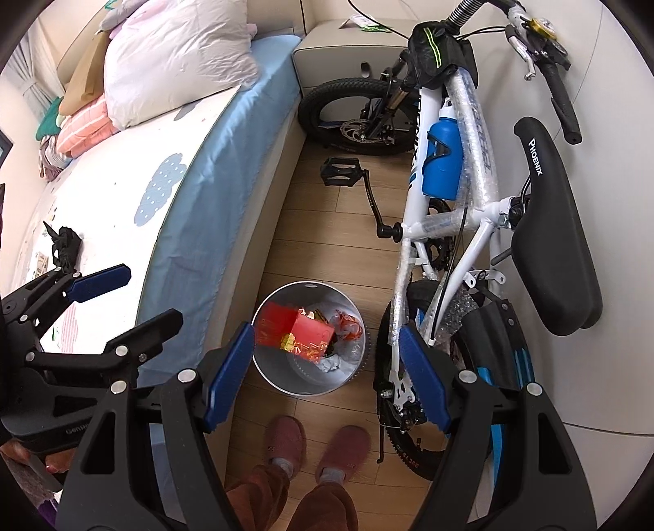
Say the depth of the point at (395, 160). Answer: 88.2 centimetres
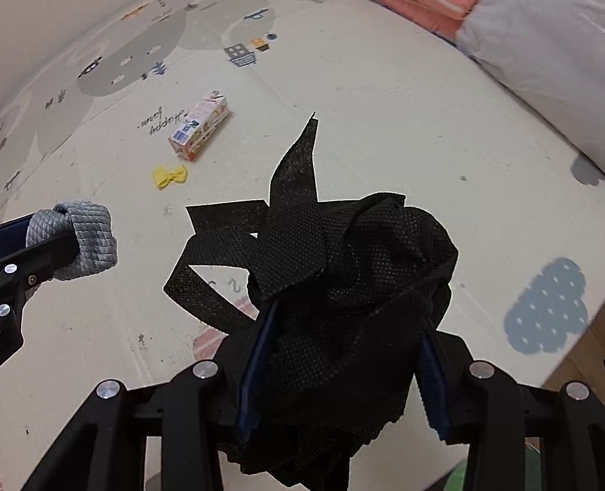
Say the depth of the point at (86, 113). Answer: 66.9 centimetres
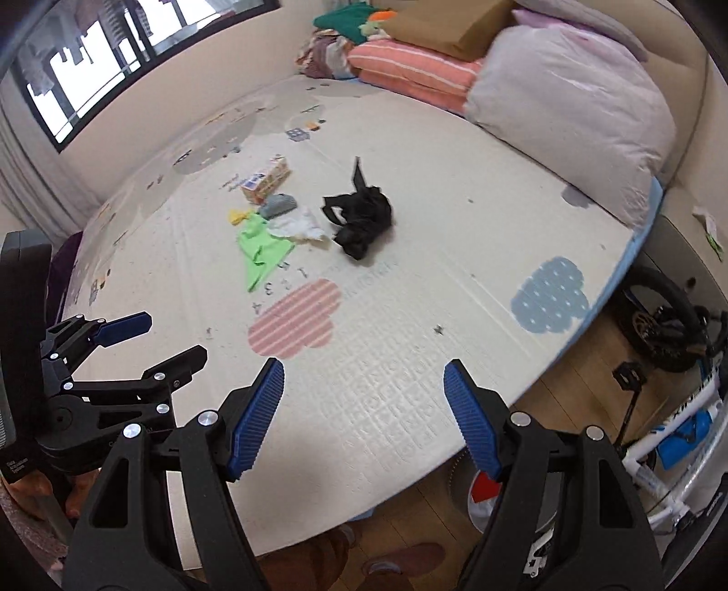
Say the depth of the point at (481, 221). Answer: 43.2 centimetres
